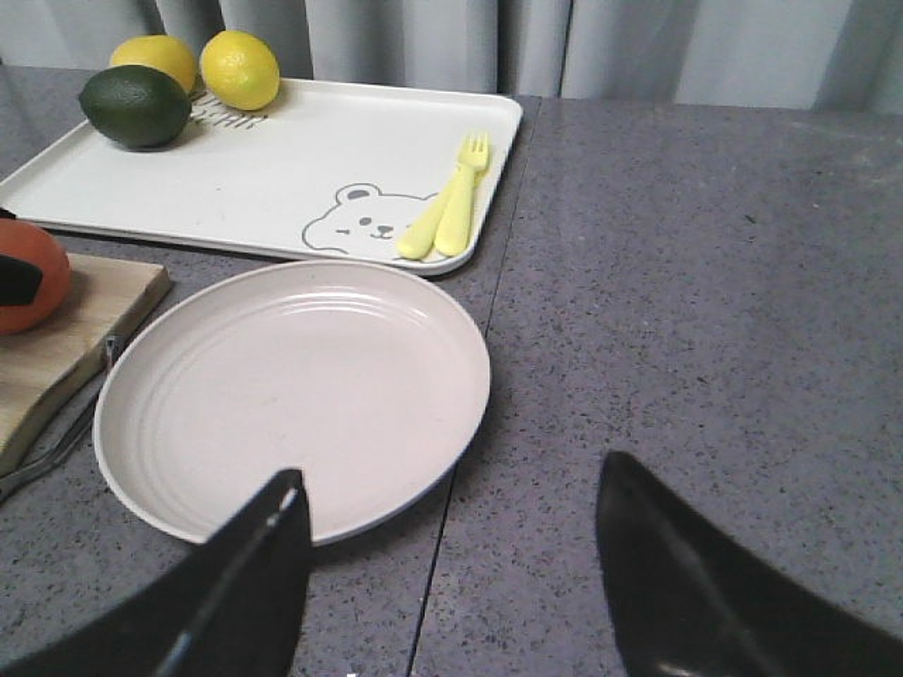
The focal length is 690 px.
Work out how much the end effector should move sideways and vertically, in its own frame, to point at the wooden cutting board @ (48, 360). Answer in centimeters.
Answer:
Move 22.1 centimeters to the left and 8.3 centimeters down.
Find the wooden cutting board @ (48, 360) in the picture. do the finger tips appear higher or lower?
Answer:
In the picture, the finger tips appear lower than the wooden cutting board @ (48, 360).
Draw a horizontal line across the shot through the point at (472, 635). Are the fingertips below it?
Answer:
No.
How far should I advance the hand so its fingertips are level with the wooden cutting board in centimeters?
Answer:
About 25.6 centimeters.
